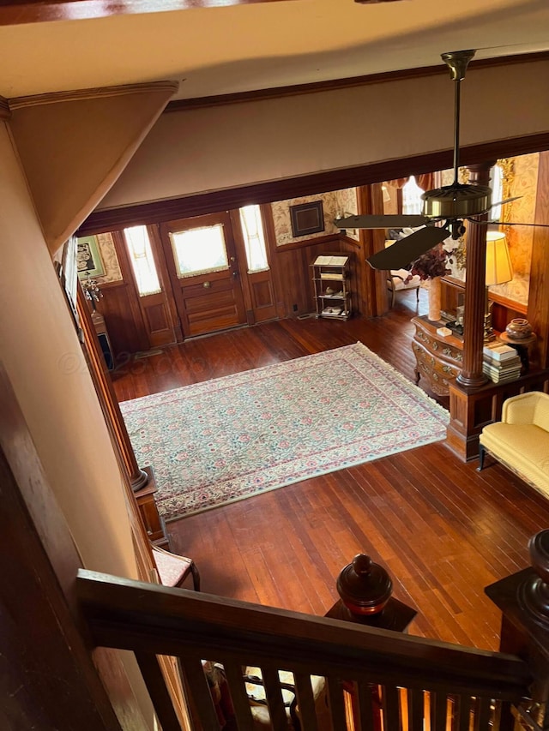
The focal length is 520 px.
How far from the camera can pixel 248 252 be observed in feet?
25.4

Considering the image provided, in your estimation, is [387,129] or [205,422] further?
[205,422]

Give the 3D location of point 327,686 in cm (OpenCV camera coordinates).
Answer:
(9, 56, 90)

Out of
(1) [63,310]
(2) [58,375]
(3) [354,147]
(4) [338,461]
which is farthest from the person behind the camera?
(4) [338,461]

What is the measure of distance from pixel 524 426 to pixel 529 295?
109 centimetres

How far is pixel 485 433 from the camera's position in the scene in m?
4.10

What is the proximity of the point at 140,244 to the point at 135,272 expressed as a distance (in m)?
0.40

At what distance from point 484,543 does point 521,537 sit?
0.27 meters

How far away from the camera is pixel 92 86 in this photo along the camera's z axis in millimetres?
1475

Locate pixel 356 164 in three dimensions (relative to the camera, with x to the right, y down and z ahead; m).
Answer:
(0.41, -1.00, 2.57)

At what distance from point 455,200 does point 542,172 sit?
252cm

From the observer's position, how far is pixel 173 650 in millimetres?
675

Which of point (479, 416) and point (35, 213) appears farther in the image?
point (479, 416)

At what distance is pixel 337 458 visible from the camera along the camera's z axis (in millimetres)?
4688

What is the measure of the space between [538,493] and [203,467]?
2.82 m

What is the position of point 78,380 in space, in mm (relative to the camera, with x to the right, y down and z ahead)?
(-522, 39, 1384)

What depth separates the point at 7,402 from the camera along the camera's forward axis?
1.58ft

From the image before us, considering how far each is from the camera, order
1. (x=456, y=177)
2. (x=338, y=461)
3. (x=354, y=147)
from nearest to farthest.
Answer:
(x=456, y=177), (x=354, y=147), (x=338, y=461)

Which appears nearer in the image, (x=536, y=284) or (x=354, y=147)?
(x=354, y=147)

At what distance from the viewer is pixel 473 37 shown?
1.35 metres

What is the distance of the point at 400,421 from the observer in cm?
511

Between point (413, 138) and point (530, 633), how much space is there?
2325mm

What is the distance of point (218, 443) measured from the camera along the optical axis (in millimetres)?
5199
